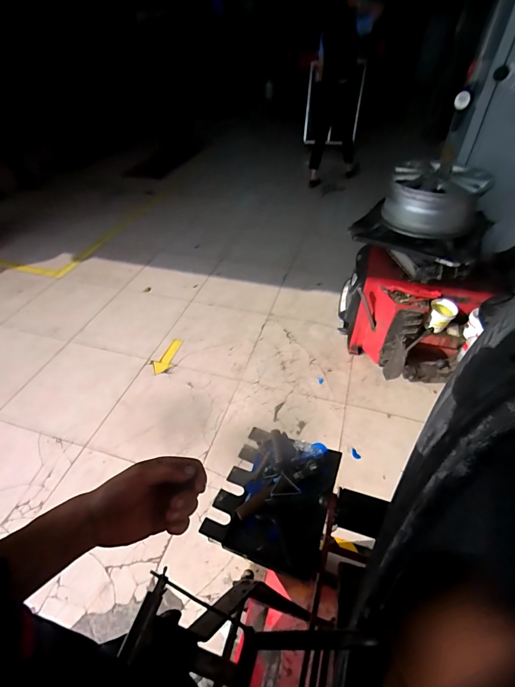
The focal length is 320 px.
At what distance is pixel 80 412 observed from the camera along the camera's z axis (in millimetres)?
1868

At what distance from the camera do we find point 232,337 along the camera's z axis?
2129 millimetres

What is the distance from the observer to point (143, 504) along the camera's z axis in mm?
343

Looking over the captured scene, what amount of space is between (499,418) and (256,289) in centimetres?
235.3

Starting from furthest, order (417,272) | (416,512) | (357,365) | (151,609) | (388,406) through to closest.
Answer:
(357,365) > (388,406) > (417,272) > (151,609) > (416,512)

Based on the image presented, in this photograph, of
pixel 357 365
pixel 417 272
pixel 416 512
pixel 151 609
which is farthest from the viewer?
pixel 357 365

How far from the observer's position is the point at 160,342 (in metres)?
2.106

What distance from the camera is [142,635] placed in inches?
14.08

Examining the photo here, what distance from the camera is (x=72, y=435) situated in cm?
181.3

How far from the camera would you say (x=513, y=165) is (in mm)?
1787

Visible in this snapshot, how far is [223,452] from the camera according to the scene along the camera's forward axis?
1596mm

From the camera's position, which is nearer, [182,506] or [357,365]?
[182,506]

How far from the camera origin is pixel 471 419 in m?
0.260

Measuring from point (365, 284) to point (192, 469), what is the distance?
1.505m

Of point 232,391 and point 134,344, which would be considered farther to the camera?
point 134,344

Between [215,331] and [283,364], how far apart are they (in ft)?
1.748

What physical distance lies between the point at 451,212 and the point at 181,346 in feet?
5.313

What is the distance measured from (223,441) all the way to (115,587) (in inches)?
27.86

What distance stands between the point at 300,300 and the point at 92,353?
1.440m

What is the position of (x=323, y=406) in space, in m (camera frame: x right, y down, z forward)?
(0.354, 0.338, 1.718)

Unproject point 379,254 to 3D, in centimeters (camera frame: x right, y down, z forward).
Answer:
(63.0, -45.6, 164.7)

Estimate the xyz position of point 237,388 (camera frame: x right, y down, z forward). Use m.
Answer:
(-0.115, 0.259, 1.840)

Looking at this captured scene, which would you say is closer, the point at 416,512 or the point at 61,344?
the point at 416,512
